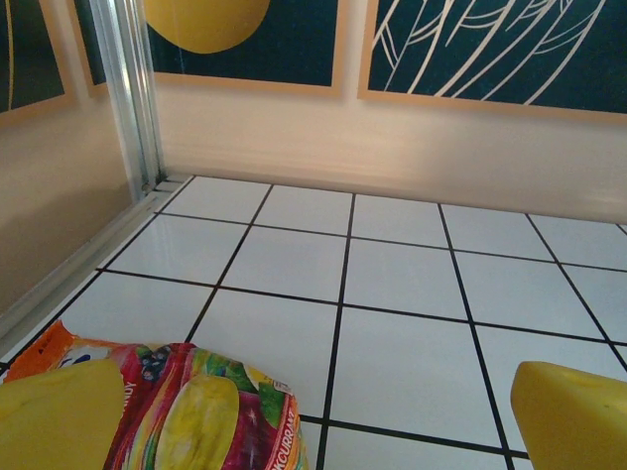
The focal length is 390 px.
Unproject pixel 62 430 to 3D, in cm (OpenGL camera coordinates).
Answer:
(-4.7, -3.7, -7.2)

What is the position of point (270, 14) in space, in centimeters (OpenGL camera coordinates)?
(-4.7, 24.0, -42.6)

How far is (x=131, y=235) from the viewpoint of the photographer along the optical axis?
37.0cm

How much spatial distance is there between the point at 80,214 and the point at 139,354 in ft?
0.941

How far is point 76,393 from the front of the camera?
0.076 meters

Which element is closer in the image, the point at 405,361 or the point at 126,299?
the point at 405,361

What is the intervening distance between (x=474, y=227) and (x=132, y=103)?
0.421 m

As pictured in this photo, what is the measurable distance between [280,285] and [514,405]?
238mm

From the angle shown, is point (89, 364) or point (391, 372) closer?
point (89, 364)

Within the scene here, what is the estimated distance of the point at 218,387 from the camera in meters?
0.179

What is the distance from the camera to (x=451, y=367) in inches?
10.15

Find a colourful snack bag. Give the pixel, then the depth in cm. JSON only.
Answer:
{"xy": [193, 405], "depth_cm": 17.1}

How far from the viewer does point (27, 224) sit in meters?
0.350

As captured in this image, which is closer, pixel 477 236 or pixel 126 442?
pixel 126 442

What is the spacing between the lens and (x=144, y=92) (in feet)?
1.556

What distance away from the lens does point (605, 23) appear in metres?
0.387

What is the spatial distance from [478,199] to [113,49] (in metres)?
0.459

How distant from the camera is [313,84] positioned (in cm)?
45.4
